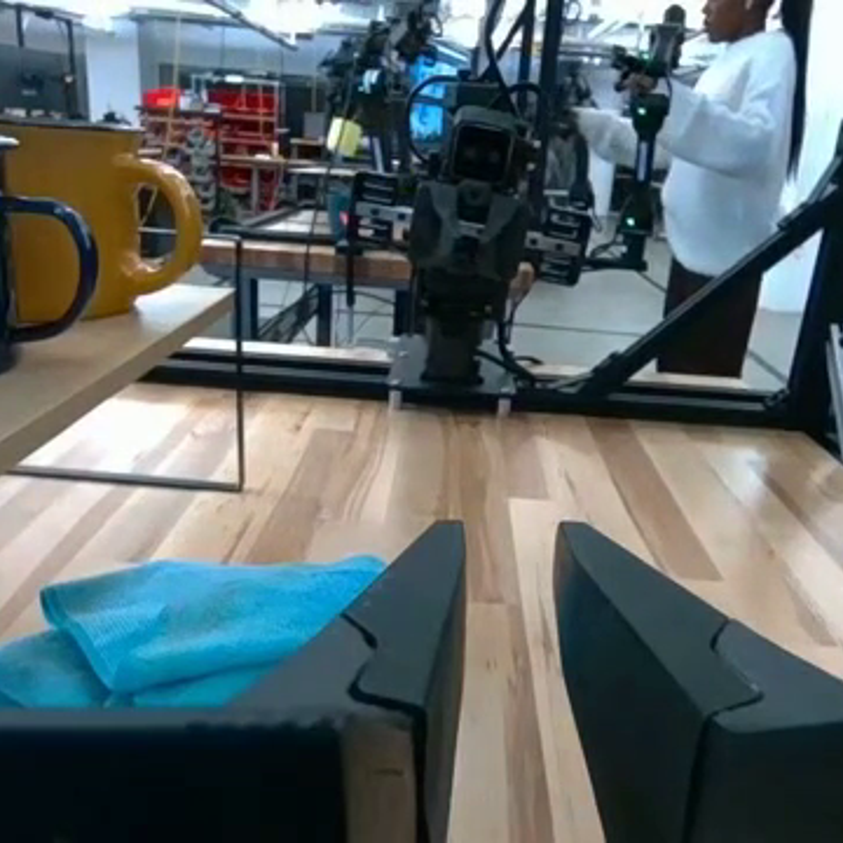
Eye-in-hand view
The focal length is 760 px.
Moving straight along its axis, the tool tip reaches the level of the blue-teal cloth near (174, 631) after 177 mm.
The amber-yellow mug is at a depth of 359 mm.
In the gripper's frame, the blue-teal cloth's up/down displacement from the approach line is 136 mm down.
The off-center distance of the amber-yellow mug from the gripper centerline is 190 mm left.
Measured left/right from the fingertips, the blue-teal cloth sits 129 mm left.
